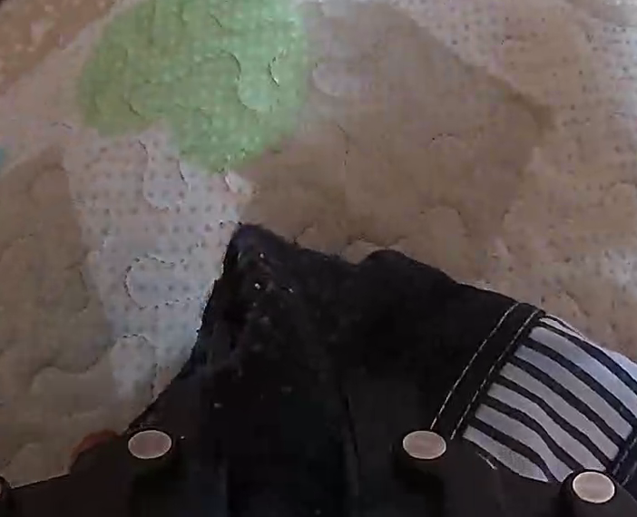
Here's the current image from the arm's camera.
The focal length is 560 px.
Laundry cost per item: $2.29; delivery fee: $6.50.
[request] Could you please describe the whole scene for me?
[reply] A black piece of fabric with a black-and-white striped section lies on a quilted surface patterned in beige, brown, white and green. Dark gripper parts with pale round dots run along the bottom edge of the view.
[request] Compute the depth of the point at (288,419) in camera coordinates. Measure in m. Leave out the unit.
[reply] 0.109
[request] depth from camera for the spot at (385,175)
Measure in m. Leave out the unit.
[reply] 0.161
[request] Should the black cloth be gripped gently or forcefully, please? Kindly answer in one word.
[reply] Gently
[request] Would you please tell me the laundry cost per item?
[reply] $2.29 per item
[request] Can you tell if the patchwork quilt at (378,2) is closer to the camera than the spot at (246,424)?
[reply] no
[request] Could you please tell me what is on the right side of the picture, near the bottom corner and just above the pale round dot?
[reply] Black-and-white striped fabric
